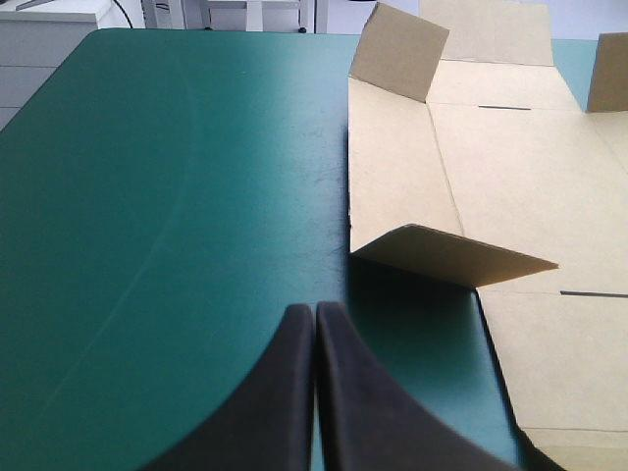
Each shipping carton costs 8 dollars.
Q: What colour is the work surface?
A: Dark green
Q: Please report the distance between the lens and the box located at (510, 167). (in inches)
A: 18.5 inches
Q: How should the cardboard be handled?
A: Gently, without bending or crushing it
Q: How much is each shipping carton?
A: Each shipping carton costs 8 dollars.
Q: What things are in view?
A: A flattened piece of brown cardboard with raised flaps, a green surface, a dark pointed shape in front, and some pale items and a dark cable at the back.
